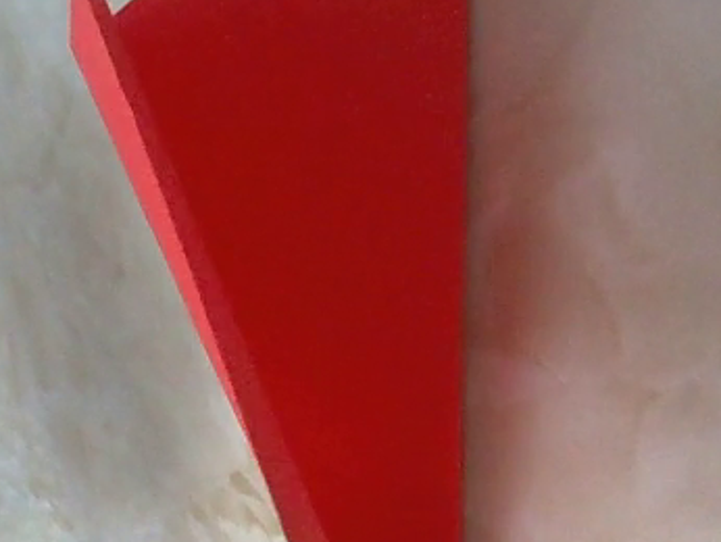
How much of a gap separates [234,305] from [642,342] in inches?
2.88

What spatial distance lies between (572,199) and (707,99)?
0.023 meters

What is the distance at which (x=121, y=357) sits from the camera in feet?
0.827

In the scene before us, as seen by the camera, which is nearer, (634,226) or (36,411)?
(634,226)

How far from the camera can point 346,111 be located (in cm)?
13.4

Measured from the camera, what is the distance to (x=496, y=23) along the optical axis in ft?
0.387

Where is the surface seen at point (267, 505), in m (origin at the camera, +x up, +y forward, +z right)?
(-0.062, 0.210, -0.024)

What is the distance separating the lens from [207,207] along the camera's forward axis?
0.493 ft

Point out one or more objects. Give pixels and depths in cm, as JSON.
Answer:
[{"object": "paper", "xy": [313, 238], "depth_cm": 14.2}]

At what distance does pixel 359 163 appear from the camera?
13.5 centimetres

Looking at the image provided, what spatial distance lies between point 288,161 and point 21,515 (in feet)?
1.208

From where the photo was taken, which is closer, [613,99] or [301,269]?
[613,99]

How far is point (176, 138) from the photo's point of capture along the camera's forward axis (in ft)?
0.494

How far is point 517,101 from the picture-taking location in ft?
0.390

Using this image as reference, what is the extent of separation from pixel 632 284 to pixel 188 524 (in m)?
0.186

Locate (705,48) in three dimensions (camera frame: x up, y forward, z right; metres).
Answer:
(0.025, 0.098, 0.039)

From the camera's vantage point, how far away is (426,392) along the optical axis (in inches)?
5.58
